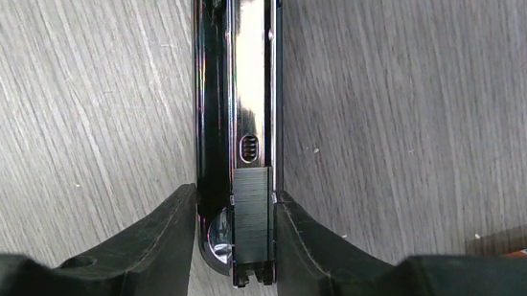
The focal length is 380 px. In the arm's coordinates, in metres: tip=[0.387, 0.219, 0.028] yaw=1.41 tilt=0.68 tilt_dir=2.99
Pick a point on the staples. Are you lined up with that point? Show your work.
Staples: pixel (252, 210)
Where the gripper would land if lowered straight down: (232, 197)
Gap right in the picture: about 0.009 m
Gap up in the picture: about -0.003 m
Picture right, in the arm's axes = (cos(yaw), sin(yaw)) = (cos(1.41), sin(1.41)) = (0.160, 0.987)
Picture up, in the arm's axes = (-sin(yaw), cos(yaw)) = (-0.987, 0.160)
Move = gap right * picture right + gap up * picture up = 0.009 * (0.160, 0.987) + (-0.003) * (-0.987, 0.160) = (0.004, 0.008) m
New position = tip + move = (0.387, 0.219) + (0.004, 0.008) = (0.391, 0.227) m
Distance to move = sqrt(0.004^2 + 0.008^2) = 0.009 m
Lined up (within 0.02 m)? 0.009 < 0.02, so yes
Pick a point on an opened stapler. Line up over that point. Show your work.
Opened stapler: pixel (252, 66)
Where the gripper would land if lowered straight down: (232, 197)
Gap right in the picture: about 0.008 m
Gap up in the picture: about 0.051 m
Picture right, in the arm's axes = (cos(yaw), sin(yaw)) = (cos(1.41), sin(1.41)) = (0.160, 0.987)
Picture up, in the arm's axes = (-sin(yaw), cos(yaw)) = (-0.987, 0.160)
Move = gap right * picture right + gap up * picture up = 0.008 * (0.160, 0.987) + 0.051 * (-0.987, 0.160) = (-0.049, 0.016) m
New position = tip + move = (0.387, 0.219) + (-0.049, 0.016) = (0.338, 0.235) m
Distance to move = sqrt((-0.049)^2 + 0.016^2) = 0.052 m
Lined up before the move (within 0.02 m)? 0.052 >= 0.02, so no
